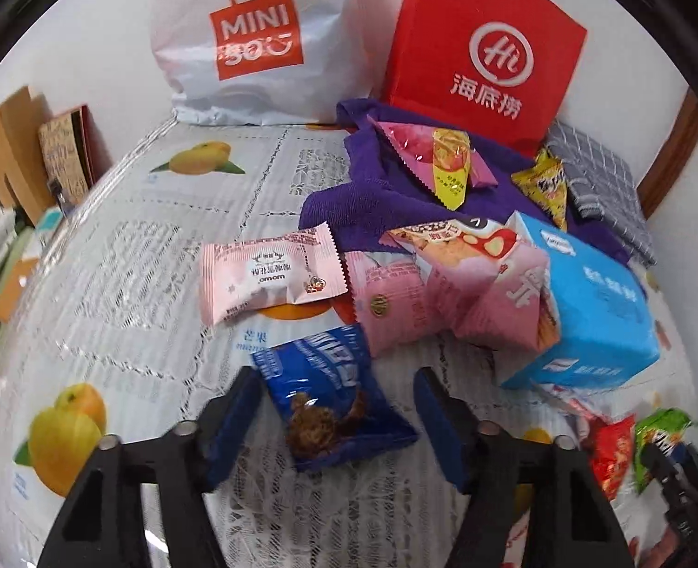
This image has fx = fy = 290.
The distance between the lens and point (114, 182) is 183 millimetres.
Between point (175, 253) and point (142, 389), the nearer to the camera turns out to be point (142, 389).
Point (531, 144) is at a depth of 300 millimetres.
